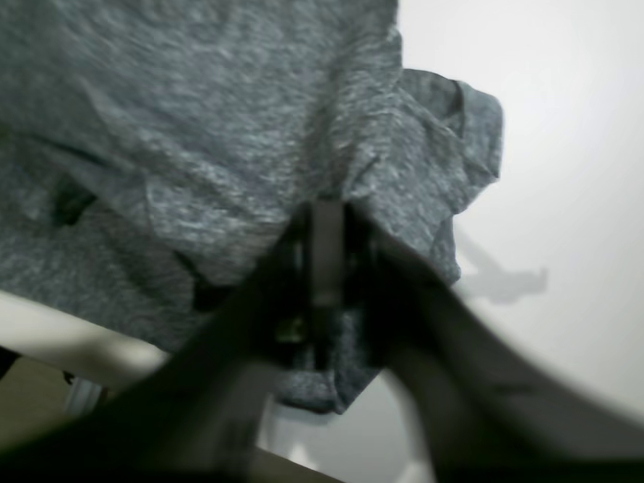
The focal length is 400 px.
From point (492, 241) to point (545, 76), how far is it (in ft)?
0.317

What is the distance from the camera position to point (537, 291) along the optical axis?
0.233 m

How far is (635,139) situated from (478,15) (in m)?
0.123

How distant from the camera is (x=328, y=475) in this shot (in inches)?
8.98

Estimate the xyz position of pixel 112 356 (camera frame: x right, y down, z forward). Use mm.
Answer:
(-102, 56, 199)

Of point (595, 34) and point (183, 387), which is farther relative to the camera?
point (595, 34)

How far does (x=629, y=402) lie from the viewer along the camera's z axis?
250 millimetres

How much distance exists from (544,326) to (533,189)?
8.4 centimetres

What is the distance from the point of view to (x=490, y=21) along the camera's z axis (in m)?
0.206

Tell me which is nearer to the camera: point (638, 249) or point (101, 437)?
point (101, 437)

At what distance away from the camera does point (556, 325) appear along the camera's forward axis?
0.237 metres

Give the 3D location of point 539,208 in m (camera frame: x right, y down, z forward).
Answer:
(0.128, -0.019, 0.227)

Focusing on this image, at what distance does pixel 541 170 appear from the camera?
22.3cm

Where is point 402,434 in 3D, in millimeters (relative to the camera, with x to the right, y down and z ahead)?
(48, 114, 232)

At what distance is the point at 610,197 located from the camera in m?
0.231

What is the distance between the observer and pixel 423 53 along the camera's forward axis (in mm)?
205

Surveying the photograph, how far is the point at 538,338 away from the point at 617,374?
65 mm

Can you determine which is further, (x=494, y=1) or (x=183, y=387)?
(x=494, y=1)

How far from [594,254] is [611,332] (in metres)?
0.053

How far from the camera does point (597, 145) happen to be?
22.5 centimetres

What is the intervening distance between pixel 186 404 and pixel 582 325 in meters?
0.259
